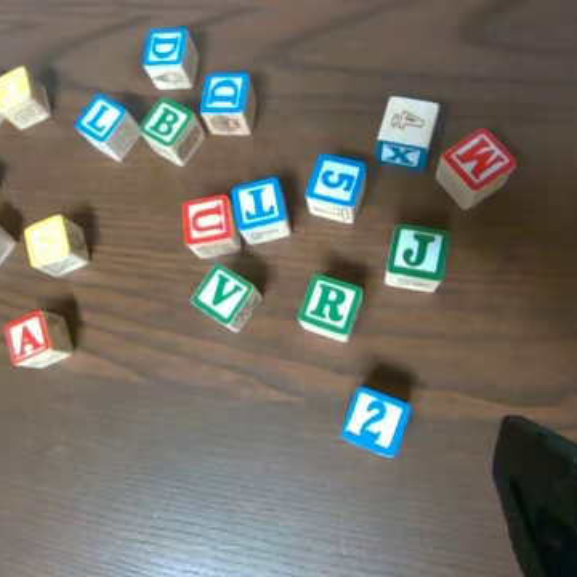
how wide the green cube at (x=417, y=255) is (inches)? 1.2 inches wide.
